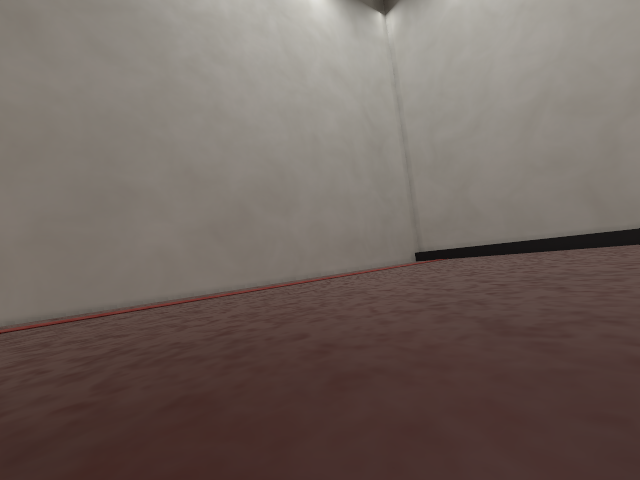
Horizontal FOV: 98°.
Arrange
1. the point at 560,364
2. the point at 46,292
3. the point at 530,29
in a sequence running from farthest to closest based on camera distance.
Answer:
the point at 530,29, the point at 46,292, the point at 560,364

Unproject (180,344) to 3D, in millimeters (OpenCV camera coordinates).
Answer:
(-276, 207, 555)

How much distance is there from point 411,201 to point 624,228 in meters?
1.70

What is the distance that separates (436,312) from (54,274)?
1.83 m

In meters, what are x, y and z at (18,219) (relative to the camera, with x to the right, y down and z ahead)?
(-1.502, -0.102, 1.396)

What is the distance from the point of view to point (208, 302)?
130.9cm

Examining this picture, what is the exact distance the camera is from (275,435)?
220mm

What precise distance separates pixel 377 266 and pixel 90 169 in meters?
2.30

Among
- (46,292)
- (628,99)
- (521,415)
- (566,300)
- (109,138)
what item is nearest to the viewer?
(521,415)

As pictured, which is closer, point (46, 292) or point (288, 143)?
point (46, 292)

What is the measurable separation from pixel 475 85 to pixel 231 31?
2.17 meters

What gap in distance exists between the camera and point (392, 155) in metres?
3.11

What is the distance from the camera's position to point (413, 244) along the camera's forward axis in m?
3.12

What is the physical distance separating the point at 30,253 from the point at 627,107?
3591 mm

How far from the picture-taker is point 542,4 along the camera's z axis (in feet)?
7.03

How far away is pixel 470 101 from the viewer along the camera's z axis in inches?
103.03

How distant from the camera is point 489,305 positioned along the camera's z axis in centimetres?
57.8

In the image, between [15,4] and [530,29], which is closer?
[15,4]

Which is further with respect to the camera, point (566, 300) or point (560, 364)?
point (566, 300)

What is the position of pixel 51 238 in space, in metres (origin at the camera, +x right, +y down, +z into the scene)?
(-1.395, -0.008, 1.455)

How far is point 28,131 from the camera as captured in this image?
1.46m

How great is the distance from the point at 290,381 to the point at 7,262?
180.7 cm

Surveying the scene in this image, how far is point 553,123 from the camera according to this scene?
2.13 m
